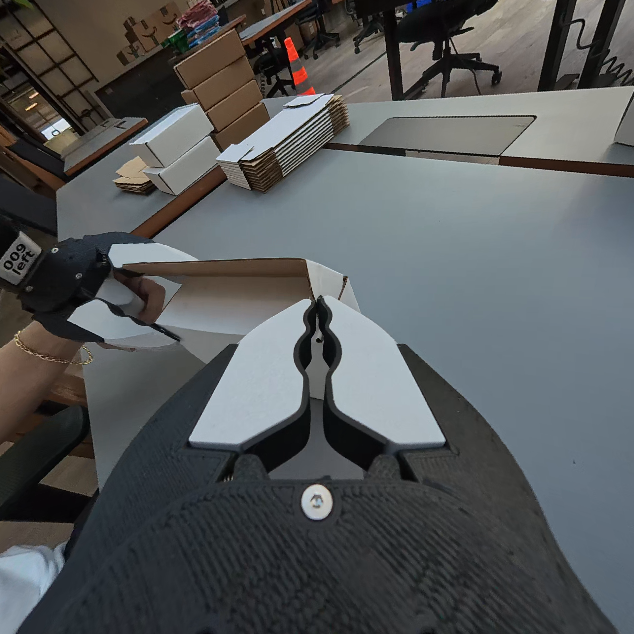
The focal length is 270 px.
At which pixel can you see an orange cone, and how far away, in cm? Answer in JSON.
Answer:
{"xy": [298, 68], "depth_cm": 192.4}

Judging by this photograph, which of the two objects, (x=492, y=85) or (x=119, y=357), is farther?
(x=492, y=85)

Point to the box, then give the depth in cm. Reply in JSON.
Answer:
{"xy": [240, 295], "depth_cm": 18.7}

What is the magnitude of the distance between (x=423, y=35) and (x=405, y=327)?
2.463 metres

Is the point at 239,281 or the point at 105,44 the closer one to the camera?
the point at 239,281

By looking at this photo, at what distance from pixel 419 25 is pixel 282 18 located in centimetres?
134.7

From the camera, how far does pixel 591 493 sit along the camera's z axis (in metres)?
0.153

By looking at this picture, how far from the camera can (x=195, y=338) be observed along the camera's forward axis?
7.94 inches

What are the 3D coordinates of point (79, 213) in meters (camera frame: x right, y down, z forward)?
(-0.782, -0.341, 0.874)

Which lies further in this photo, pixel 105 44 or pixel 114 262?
pixel 105 44

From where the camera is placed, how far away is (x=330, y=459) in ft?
0.692

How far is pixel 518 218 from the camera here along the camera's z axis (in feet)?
0.913

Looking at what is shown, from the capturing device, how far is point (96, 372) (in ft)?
1.266

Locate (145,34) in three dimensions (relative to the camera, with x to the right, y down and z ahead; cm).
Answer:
(-292.4, -482.4, 454.2)

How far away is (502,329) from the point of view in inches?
8.73

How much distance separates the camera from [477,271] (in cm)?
26.0

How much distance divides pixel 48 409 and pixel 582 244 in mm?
1012

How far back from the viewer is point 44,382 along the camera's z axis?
304mm

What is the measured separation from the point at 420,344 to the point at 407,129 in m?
0.428
